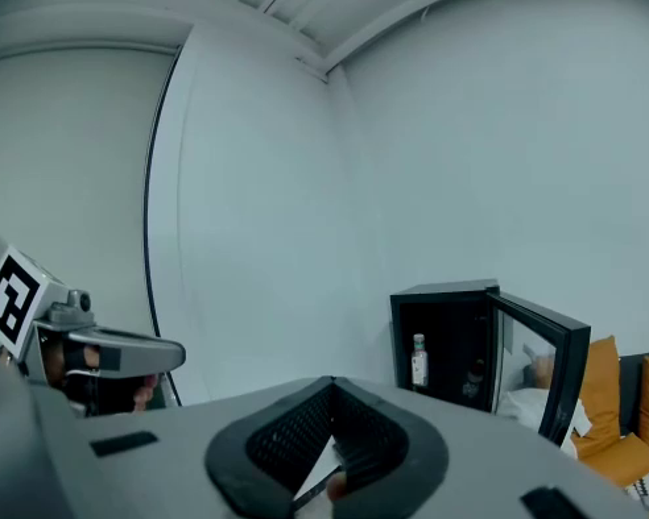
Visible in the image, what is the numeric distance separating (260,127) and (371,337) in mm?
1304

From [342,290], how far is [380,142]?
93.3 cm

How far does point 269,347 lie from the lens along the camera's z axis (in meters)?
0.72

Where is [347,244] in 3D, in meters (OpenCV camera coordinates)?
(0.133, -0.089, 1.148)

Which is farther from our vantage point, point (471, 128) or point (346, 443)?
point (471, 128)

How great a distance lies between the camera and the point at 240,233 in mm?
743

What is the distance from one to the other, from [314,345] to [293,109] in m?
1.33

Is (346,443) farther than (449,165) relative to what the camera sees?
No

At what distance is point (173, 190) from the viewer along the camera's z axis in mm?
598

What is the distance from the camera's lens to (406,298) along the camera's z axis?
2.265 feet

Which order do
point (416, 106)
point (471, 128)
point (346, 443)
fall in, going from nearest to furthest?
point (346, 443)
point (471, 128)
point (416, 106)

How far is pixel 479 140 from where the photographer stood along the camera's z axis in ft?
2.44

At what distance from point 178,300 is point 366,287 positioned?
0.94 m

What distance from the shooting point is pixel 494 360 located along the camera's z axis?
0.42 metres

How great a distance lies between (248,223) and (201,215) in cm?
18.2

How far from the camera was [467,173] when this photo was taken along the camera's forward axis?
2.622 ft

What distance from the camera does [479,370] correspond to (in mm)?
540

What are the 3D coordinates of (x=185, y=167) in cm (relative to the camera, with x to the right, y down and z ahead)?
(-51.2, -34.9, 63.6)

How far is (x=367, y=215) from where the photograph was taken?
116.8 centimetres

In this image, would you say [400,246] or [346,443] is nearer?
[346,443]

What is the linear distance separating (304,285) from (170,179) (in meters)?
0.67

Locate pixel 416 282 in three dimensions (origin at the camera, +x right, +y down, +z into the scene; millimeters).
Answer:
(488, 116, 991)

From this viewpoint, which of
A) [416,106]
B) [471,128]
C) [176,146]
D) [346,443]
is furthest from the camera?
[416,106]
